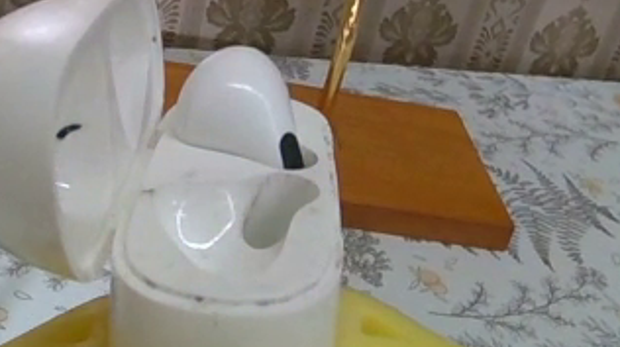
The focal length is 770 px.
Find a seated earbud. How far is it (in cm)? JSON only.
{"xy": [230, 106], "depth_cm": 8.2}
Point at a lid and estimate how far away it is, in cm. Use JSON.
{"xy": [53, 120], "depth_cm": 6.3}
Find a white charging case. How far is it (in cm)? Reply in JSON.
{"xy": [220, 279], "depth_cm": 6.2}
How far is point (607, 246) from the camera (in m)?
0.45
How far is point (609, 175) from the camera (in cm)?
51.8
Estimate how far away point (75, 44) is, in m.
0.07
